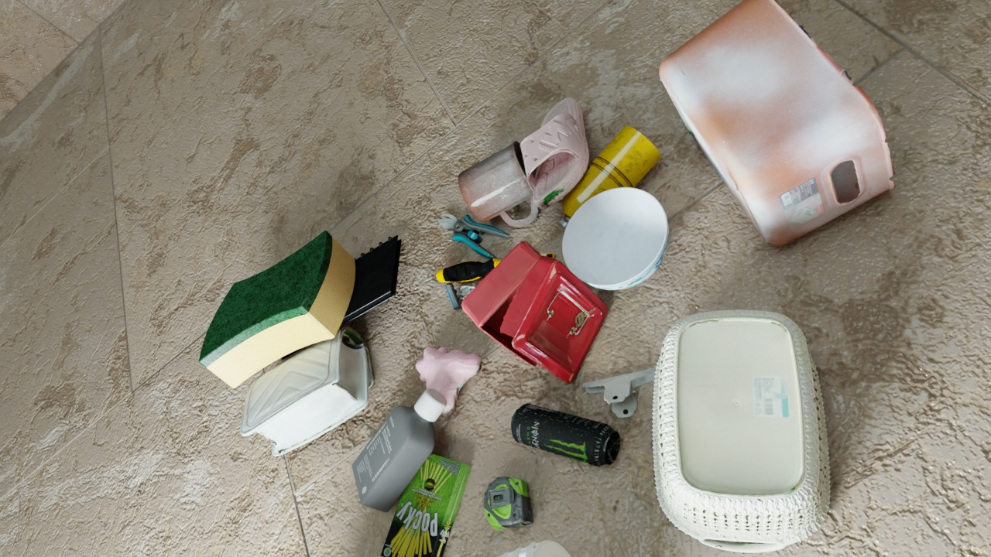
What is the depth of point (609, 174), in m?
0.977
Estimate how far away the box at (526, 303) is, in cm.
93.2
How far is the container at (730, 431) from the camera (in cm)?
75.1
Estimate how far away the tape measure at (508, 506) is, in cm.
90.4
